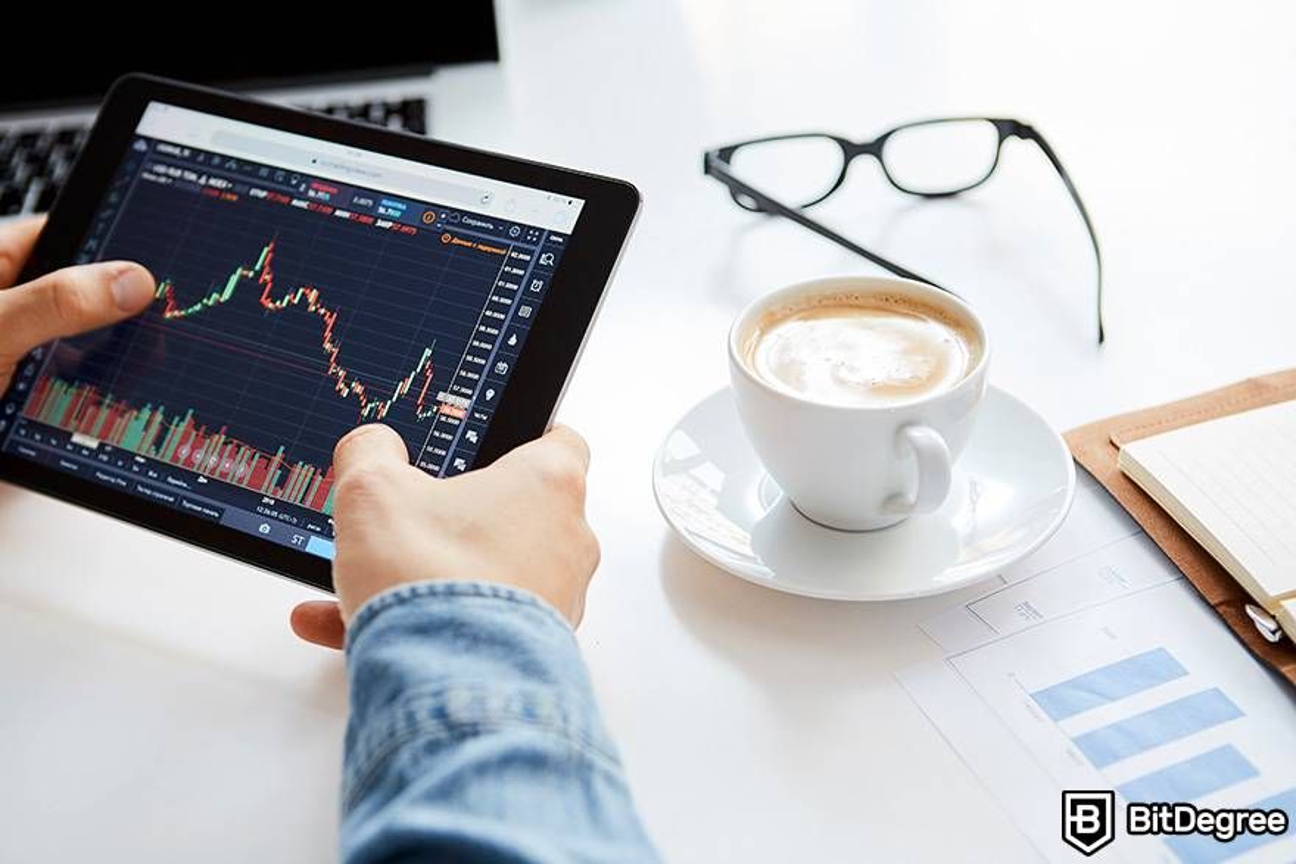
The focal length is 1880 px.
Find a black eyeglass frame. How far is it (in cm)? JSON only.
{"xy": [877, 152], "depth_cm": 83.7}
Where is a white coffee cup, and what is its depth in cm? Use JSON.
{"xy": [859, 436], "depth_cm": 60.1}
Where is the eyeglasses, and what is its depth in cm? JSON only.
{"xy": [900, 162], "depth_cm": 86.6}
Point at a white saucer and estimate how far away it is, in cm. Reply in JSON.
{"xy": [865, 561], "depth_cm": 62.6}
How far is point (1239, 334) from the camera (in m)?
0.72
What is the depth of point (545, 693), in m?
0.51
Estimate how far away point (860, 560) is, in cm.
62.7
